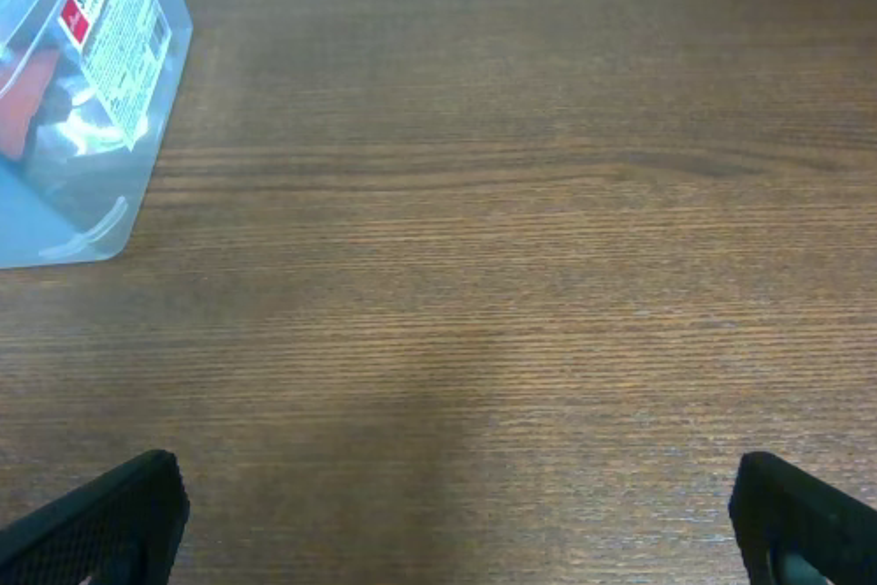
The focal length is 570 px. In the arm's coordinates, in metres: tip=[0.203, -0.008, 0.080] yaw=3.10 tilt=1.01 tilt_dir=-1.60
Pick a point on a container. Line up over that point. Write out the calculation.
Container: at (36, 104)
Spot straight below the gripper: (463, 556)
Gap right in the image ≈ -0.142 m
Gap up in the image ≈ 0.128 m
Image right, in the arm's axes = (cos(yaw), sin(yaw)) = (cos(3.10), sin(3.10)) = (-0.999, 0.042)
Image up, in the arm's axes = (-sin(yaw), cos(yaw)) = (-0.042, -0.999)
Move = gap right · image right + gap up · image up = -0.142 · (-0.999, 0.042) + 0.128 · (-0.042, -0.999) = (0.136, -0.134) m
New position = tip + move = (0.203, -0.008) + (0.136, -0.134) = (0.339, -0.142) m
Distance to move = √(0.136² + (-0.134)²) = 0.191 m
Lined up already (within 0.02 m)? 0.191 ≥ 0.02, so no
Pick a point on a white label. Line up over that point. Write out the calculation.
White label: at (127, 48)
Spot straight below the gripper: (463, 556)
Gap right in the image ≈ -0.142 m
Gap up in the image ≈ 0.188 m
Image right, in the arm's axes = (cos(yaw), sin(yaw)) = (cos(3.10), sin(3.10)) = (-0.999, 0.042)
Image up, in the arm's axes = (-sin(yaw), cos(yaw)) = (-0.042, -0.999)
Move = gap right · image right + gap up · image up = -0.142 · (-0.999, 0.042) + 0.188 · (-0.042, -0.999) = (0.134, -0.194) m
New position = tip + move = (0.203, -0.008) + (0.134, -0.194) = (0.337, -0.202) m
Distance to move = √(0.134² + (-0.194)²) = 0.236 m
Lined up already (within 0.02 m)? 0.236 ≥ 0.02, so no
